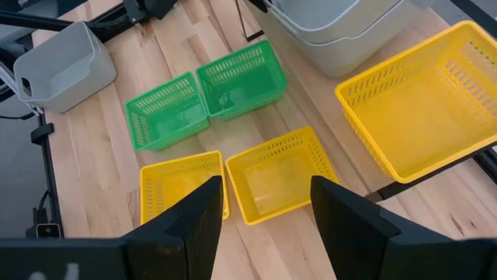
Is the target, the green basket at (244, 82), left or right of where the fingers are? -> Left
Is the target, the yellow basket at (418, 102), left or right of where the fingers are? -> Right
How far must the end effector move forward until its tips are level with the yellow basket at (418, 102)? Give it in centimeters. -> Roughly 19.8 cm
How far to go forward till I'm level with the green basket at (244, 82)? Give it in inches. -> Roughly 17.4 in
